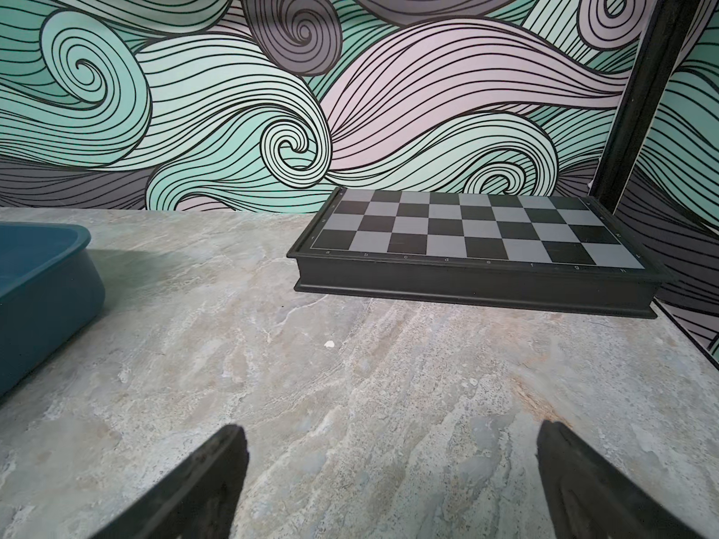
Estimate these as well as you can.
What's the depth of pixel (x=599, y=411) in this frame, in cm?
19.8 cm.

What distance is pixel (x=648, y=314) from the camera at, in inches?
10.2 in.

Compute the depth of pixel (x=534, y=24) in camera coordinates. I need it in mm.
362 mm.

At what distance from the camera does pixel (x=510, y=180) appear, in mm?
462 mm.

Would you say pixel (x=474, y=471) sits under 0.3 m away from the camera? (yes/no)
Yes.

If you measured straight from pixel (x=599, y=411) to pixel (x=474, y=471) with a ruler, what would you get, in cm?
10.3 cm.

